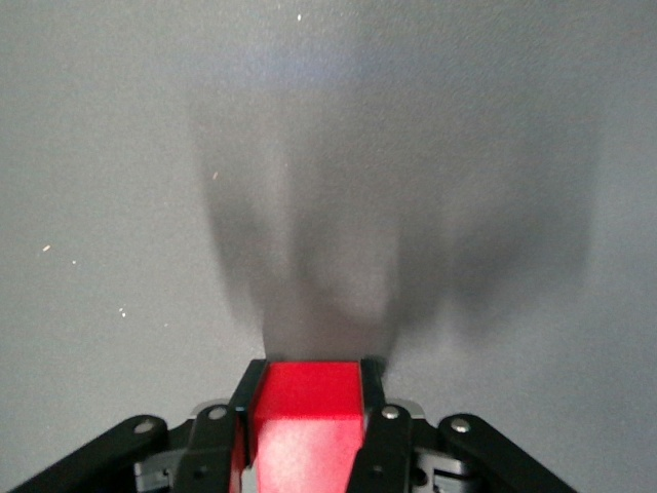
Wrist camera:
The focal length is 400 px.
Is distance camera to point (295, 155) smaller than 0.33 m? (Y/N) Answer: Y
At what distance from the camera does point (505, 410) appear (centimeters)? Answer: 16 cm, roughly.
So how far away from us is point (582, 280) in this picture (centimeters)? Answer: 14 cm.
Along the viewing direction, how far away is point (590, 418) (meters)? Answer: The camera is 0.16 m from point (590, 418).
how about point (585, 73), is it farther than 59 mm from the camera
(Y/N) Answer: Y
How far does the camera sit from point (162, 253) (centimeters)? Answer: About 16 cm from the camera.
